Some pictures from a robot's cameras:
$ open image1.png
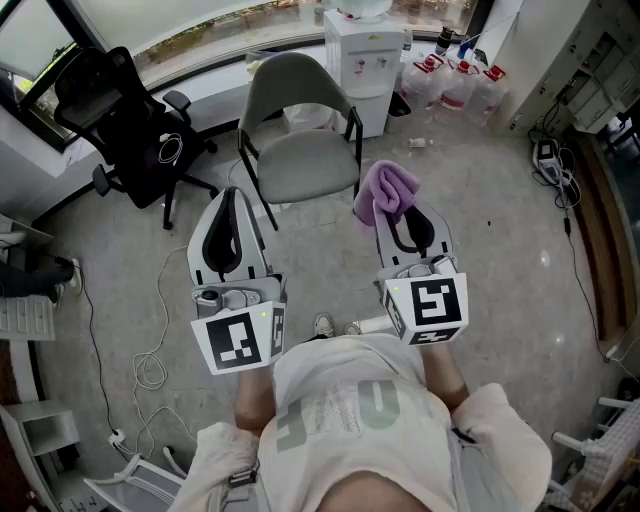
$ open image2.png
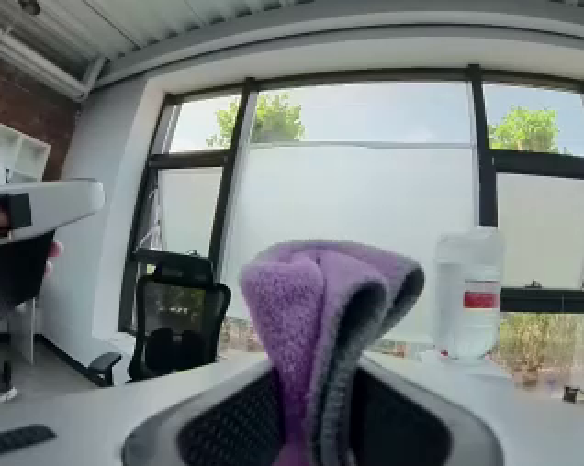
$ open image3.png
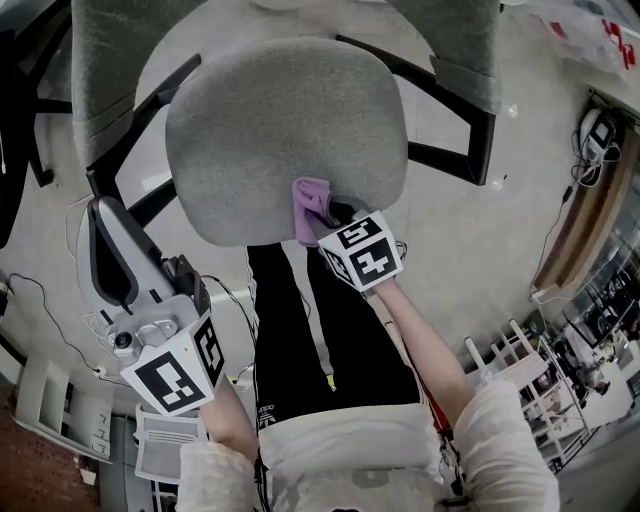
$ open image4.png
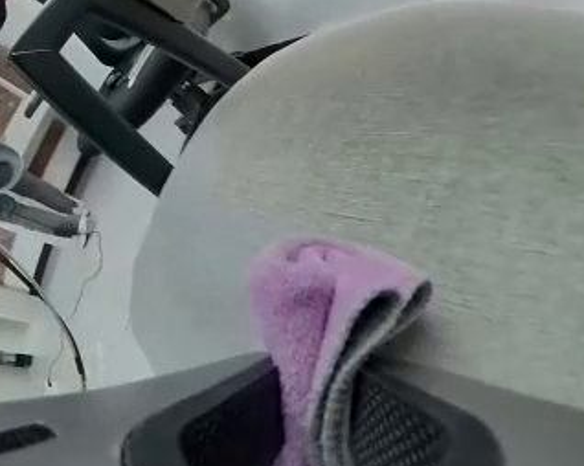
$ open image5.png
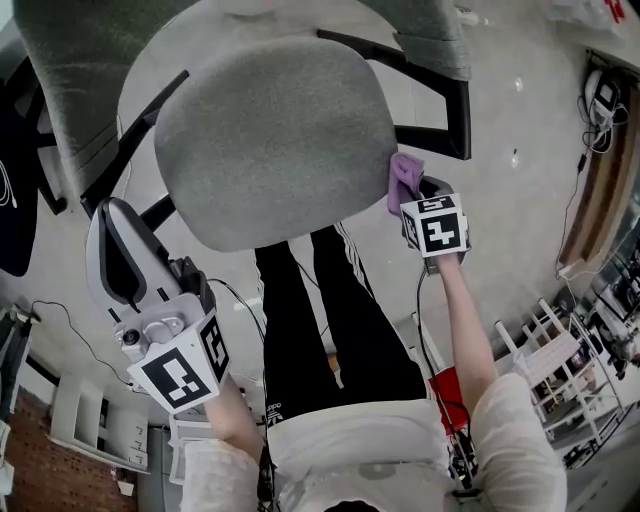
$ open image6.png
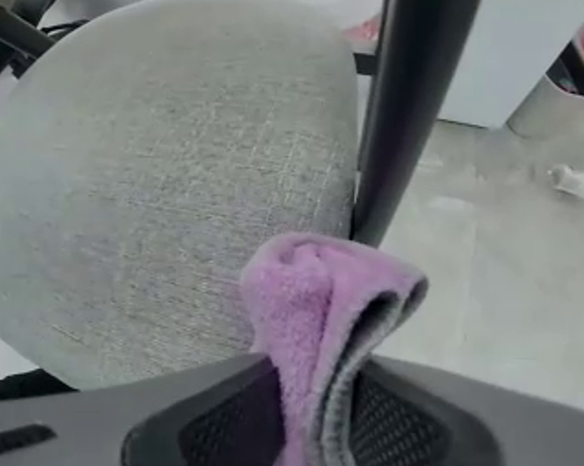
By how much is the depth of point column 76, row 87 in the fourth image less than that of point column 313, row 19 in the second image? 129 centimetres
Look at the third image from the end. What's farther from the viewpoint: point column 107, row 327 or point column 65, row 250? Point column 65, row 250
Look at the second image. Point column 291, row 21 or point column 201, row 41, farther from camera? Point column 201, row 41
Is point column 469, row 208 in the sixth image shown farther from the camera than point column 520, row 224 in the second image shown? No
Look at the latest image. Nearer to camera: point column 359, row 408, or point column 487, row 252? Point column 359, row 408
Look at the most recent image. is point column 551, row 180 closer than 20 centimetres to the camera No
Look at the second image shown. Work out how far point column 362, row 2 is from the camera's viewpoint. Approx. 139 centimetres
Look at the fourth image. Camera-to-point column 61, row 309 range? Approx. 152 centimetres
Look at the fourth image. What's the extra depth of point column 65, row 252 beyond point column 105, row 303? Approx. 53 centimetres
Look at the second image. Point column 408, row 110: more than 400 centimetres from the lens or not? No
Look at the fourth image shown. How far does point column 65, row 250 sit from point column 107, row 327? Approx. 106 centimetres
